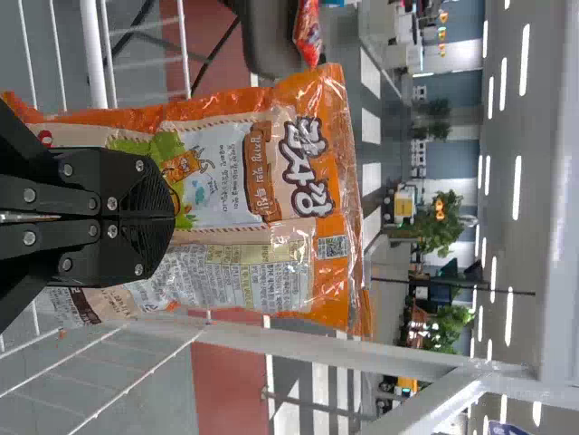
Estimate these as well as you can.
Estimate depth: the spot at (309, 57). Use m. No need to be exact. About 1.21 m
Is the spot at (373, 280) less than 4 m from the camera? No
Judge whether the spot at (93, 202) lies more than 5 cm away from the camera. Yes
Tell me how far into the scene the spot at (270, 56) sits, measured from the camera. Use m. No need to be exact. About 1.04 m
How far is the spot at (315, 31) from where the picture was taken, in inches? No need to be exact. About 46 in
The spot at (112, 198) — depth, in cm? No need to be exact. About 13 cm
